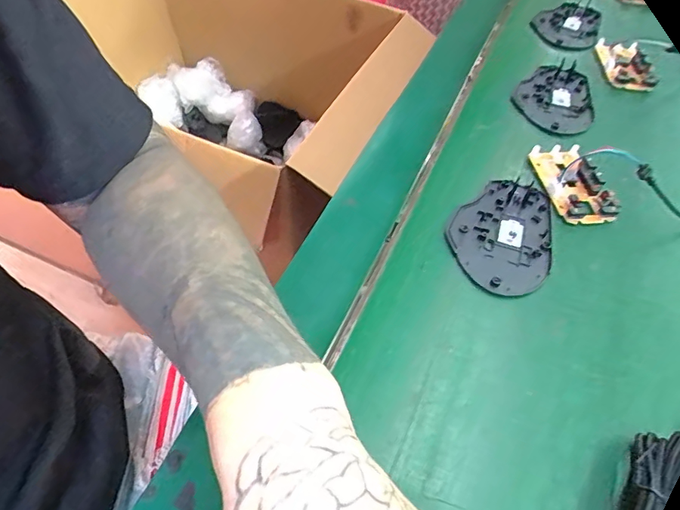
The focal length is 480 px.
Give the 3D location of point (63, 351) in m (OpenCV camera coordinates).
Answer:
(-0.208, 0.073, 0.358)

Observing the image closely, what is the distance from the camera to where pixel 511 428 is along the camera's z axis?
10.58 inches

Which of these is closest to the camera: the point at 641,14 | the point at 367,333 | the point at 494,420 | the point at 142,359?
the point at 494,420

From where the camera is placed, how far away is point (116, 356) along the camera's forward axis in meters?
0.420

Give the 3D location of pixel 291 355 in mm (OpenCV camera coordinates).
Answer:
(-20, 41, 192)

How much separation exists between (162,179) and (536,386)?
24.9 centimetres

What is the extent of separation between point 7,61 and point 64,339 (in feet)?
0.751

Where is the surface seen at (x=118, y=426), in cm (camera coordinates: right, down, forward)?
(-16.7, 12.9, 35.9)

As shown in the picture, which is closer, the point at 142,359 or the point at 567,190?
the point at 567,190

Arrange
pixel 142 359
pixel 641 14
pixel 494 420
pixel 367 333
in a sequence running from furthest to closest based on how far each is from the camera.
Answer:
pixel 641 14 > pixel 142 359 > pixel 367 333 > pixel 494 420

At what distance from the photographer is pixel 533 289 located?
32.5cm

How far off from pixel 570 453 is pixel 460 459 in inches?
2.51

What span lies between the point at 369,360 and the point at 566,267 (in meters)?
0.162

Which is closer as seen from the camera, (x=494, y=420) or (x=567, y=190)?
(x=494, y=420)

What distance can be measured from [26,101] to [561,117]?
430mm

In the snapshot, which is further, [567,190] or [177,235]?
[567,190]

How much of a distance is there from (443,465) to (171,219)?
7.62 inches

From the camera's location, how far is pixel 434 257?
1.100 feet

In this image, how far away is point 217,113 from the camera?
1.014m

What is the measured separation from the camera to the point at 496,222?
0.361 meters

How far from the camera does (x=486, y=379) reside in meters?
0.282

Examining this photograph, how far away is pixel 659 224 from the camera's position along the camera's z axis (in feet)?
1.240

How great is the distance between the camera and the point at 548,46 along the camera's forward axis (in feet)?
1.809
